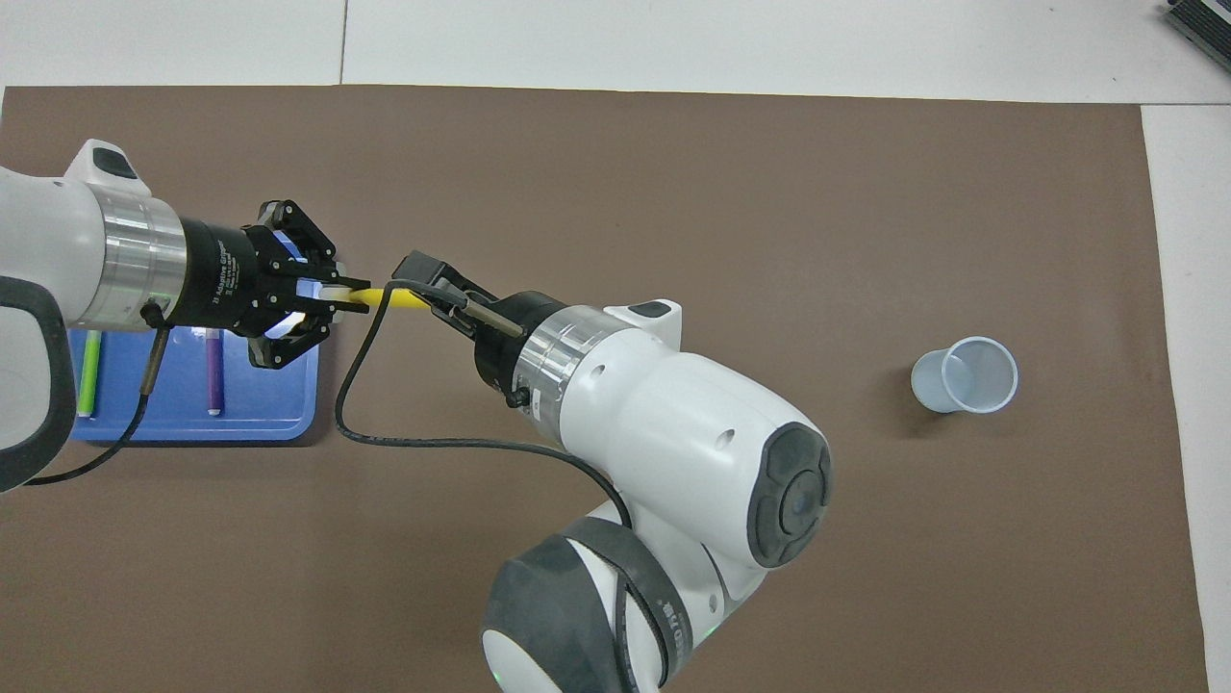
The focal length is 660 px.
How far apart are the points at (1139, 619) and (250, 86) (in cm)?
139.0
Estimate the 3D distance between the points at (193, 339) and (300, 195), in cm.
23.5
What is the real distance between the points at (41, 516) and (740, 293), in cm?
94.4
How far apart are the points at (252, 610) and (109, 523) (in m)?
0.22
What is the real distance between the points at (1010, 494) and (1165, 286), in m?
0.36
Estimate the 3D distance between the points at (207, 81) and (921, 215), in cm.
102.2
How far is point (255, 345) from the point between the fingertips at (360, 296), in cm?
11.2
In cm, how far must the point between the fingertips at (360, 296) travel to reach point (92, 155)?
22.0
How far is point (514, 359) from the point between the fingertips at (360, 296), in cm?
26.2
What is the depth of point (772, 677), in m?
0.82
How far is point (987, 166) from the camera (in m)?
0.93
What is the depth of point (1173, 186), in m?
0.93
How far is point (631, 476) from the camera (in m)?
0.34
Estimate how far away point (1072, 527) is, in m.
0.85
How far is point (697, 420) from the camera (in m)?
0.32
